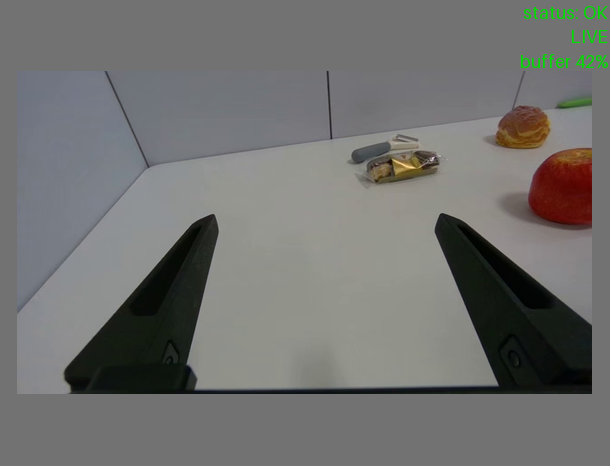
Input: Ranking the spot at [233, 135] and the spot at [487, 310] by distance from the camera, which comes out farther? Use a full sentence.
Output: Of the spot at [233, 135] and the spot at [487, 310], the camera is farther from the spot at [233, 135].
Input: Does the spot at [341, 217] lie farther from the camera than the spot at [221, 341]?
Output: Yes
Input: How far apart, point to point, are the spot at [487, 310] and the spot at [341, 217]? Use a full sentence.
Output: A straight line from the spot at [487, 310] to the spot at [341, 217] would be 29.2 centimetres long.
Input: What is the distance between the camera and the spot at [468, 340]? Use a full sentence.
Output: Relative to the camera, the spot at [468, 340] sits at a depth of 22.2 centimetres.
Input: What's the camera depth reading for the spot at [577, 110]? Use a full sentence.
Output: From the lens, the spot at [577, 110] is about 61.2 centimetres away.
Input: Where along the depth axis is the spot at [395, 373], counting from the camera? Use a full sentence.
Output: The distance from the camera to the spot at [395, 373] comes out to 20.9 centimetres.
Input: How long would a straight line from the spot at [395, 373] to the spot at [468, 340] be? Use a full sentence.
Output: Taking depth into account, the spot at [395, 373] and the spot at [468, 340] are 6.4 centimetres apart.
